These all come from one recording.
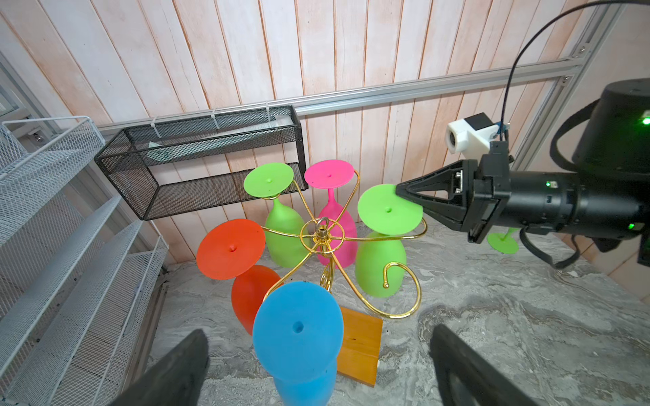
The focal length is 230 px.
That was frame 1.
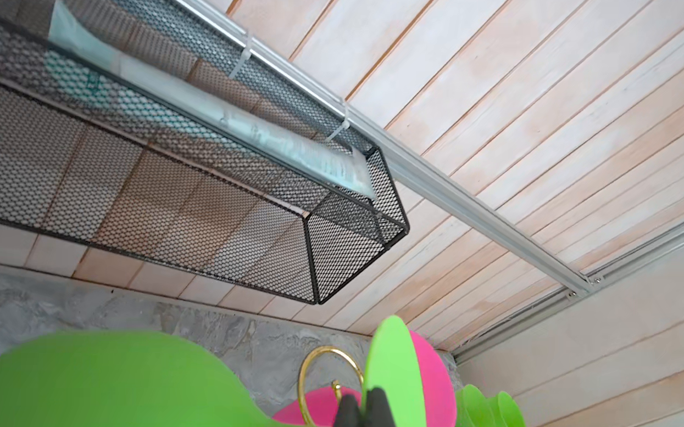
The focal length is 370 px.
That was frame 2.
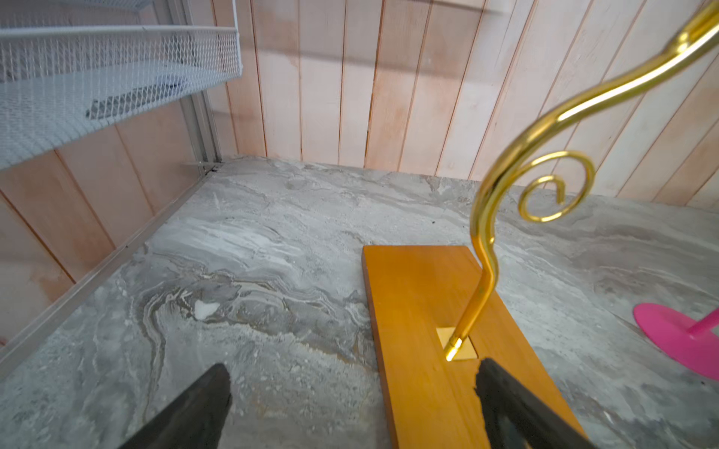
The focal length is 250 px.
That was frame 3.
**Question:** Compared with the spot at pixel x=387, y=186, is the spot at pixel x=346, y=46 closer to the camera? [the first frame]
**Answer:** Nope.

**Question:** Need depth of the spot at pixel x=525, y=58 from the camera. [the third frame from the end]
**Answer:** 573 millimetres.

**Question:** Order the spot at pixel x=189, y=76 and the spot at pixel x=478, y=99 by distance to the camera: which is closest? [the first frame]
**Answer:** The spot at pixel x=189, y=76.

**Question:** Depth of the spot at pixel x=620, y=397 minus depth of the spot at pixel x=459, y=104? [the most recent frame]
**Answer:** -227 millimetres.

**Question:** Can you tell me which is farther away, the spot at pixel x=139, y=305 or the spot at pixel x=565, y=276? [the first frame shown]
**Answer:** The spot at pixel x=565, y=276.

